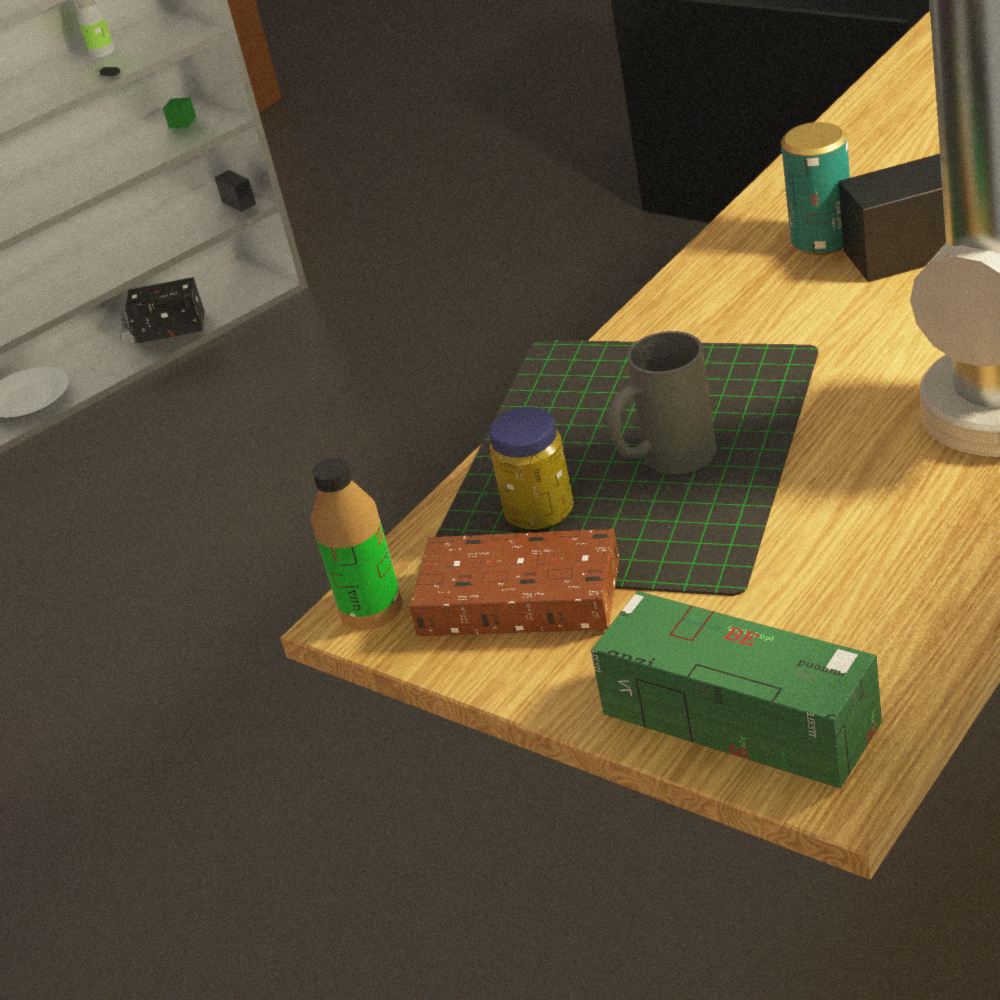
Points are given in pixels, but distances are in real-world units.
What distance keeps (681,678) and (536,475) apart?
0.297m

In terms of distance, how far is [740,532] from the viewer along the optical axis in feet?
5.223

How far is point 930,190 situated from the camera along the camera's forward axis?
5.998 feet

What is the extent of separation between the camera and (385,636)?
157.2cm

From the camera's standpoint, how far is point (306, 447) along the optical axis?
9.965 feet

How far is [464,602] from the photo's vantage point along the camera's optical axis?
1.531 m

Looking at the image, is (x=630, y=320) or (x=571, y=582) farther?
(x=630, y=320)

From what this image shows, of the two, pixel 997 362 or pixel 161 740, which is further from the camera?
pixel 161 740

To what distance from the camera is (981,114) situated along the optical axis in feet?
4.756

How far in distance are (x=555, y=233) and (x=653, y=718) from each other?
2137 mm

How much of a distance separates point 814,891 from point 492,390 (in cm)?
119.1

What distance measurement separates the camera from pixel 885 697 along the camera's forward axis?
141.0 cm

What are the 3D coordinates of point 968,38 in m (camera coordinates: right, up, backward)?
(0.356, 0.351, -1.416)

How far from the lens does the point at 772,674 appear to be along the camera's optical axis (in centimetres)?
135.2

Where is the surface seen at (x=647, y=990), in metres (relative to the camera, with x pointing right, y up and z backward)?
(0.163, -0.543, -2.064)

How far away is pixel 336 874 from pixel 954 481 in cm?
102.2

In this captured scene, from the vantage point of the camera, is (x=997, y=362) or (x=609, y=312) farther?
(x=609, y=312)
